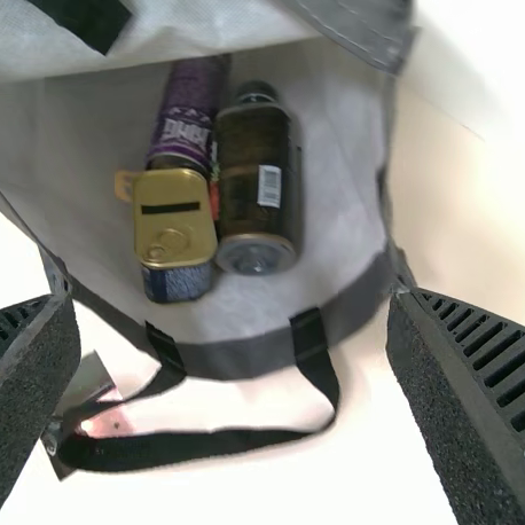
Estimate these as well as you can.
Taking its longest dimension, the can at (174, 224) measures about 10 centimetres.
The image puts the purple container at a depth of 38 centimetres.
A gripper closing on the can at (174, 224) needs an opening of about 6 centimetres.
